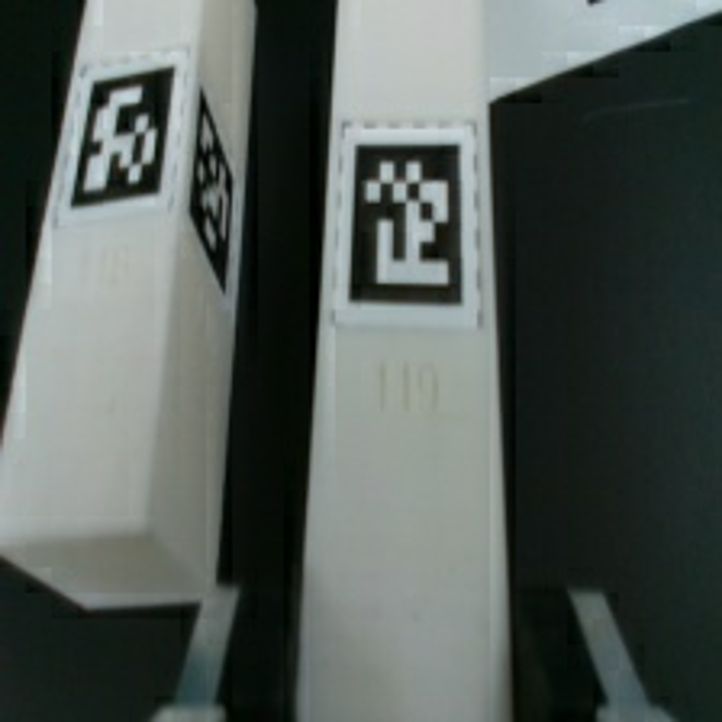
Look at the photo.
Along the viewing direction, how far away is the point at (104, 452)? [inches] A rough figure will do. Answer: Approx. 4in.
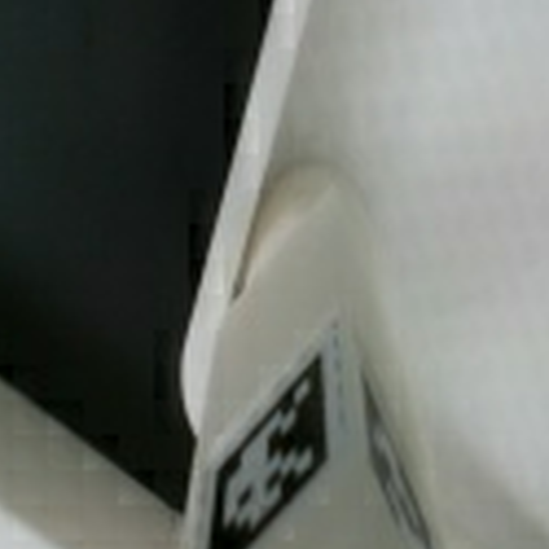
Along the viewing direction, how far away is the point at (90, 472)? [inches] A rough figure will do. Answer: Approx. 7in.
